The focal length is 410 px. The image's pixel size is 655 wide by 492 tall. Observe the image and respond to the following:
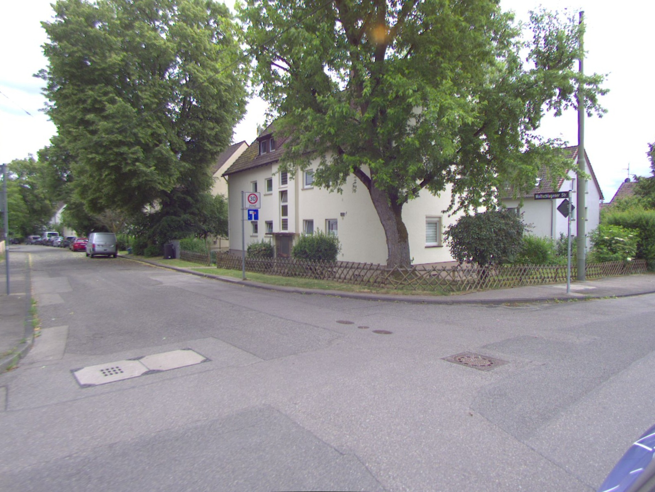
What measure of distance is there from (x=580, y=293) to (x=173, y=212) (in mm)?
24997

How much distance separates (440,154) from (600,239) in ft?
43.6

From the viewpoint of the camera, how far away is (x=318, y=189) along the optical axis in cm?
2262

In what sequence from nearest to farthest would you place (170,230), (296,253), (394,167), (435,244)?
(394,167) → (296,253) → (435,244) → (170,230)

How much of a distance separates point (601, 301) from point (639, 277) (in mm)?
8199

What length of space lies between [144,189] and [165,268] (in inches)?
427

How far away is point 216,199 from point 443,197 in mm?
21836

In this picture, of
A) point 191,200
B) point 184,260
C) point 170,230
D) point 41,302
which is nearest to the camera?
point 41,302

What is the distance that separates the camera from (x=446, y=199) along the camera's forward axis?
66.5 feet

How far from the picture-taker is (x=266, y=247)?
25779 millimetres

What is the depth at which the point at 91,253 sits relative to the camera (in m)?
31.2

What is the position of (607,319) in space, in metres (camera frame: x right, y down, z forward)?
(5.55, 1.40, 8.16)

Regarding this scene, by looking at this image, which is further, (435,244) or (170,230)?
(170,230)

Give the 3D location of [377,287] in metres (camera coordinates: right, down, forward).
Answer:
(1.45, 1.15, 11.88)

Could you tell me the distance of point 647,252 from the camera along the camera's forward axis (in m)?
21.4

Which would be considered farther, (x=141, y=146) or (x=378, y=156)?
(x=141, y=146)

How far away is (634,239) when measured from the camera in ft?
65.0

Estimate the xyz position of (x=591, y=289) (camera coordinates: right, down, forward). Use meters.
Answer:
(8.21, 1.29, 12.82)

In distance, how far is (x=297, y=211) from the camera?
955 inches

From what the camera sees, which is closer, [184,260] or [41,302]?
[41,302]

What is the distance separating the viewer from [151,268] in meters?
19.6

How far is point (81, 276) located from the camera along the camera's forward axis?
52.5 ft

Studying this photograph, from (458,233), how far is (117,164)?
66.1ft
